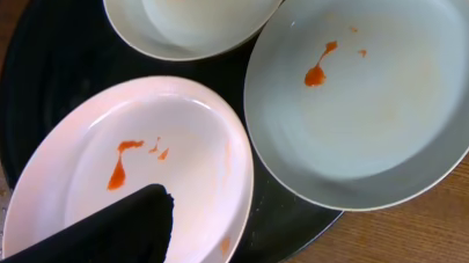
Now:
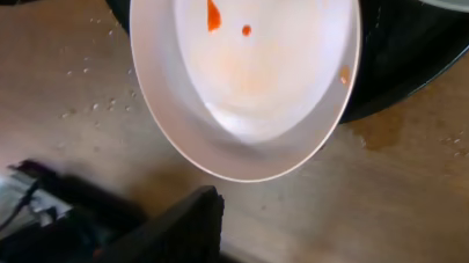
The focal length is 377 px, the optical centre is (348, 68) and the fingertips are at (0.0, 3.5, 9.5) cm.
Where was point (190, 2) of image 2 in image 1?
[97, 162]
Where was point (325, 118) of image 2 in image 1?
out of view
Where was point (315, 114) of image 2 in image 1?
out of view
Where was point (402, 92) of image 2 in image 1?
out of view
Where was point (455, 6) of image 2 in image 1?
[317, 202]
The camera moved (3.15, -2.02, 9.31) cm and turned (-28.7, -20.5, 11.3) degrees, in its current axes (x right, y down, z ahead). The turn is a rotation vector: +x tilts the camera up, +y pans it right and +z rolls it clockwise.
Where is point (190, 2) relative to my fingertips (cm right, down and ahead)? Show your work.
Match in image 1: (97, 162)
Lens distortion: small
Corrected for the turn = (97, 162) rotated by (28.7, 20.5, -11.3) degrees = (265, -3)
Shift in x = 265 - 190 = 75 px
Pixels from centre = 265 - 348 = -83 px
Depth = (focal length · move right - pixels from centre · move ahead) / shift = (377 · 3.15 - (-83) · 9.31) / 75 = (1187.55 - (-772.73)) / 75 = 1960.28 / 75 = 26.1 cm
Right of the camera = (x - centre x) · depth / focal length = (190 - 348) · 26.1 / 377 = -10.9 cm
Down from the camera = (y - centre y) · depth / focal length = (2 - 68) · 26.1 / 377 = -4.6 cm
Offset = (right, down, depth) - fingertips = (-10.9, -4.6, 26.1) - (0.0, 3.5, 9.5) = (-10.9, -8.1, 16.6) cm
Between the fingers? no
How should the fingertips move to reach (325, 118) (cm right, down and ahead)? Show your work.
Match in image 1: out of view, so can't triangulate
Estimated depth ≈ 21.2 cm
Right of the camera = (x - centre x) · depth / focal length = (325 - 348) · 21.2 / 377 = -1.3 cm
Down from the camera = (y - centre y) · depth / focal length = (118 - 68) · 21.2 / 377 = 2.8 cm
Offset = (right, down, depth) - fingertips = (-1.3, 2.8, 21.2) - (0.0, 3.5, 9.5) = (-1.3, -0.7, 11.7) cm
Between the fingers? no
